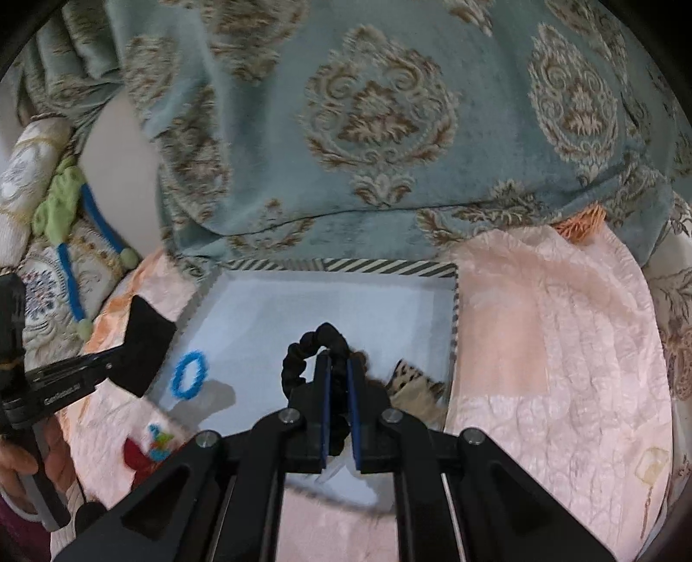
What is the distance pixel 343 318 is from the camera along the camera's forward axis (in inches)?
11.04

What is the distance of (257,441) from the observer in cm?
6.6

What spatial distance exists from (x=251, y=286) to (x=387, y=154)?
0.26 m

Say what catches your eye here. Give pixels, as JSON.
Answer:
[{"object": "black scrunchie", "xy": [311, 349]}, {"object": "blue bead bracelet", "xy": [188, 375]}]

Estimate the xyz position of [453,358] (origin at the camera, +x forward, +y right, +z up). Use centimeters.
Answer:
(18.3, 9.1, -4.7)

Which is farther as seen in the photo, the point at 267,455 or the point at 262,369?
the point at 262,369

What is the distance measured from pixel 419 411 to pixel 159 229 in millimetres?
561

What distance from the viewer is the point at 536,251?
0.700 ft

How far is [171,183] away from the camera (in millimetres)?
376

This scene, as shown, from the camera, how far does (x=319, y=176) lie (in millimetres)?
335

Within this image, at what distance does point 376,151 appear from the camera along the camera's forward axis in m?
0.30

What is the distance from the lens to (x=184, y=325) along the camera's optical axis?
0.32 meters

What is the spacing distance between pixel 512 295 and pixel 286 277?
272 millimetres

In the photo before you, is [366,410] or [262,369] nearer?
[366,410]

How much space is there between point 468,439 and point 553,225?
31.5 cm

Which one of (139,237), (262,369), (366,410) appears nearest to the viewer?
(366,410)

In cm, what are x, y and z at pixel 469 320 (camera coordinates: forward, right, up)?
(23.3, 13.1, -2.5)

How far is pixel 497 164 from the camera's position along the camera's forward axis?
25.1cm
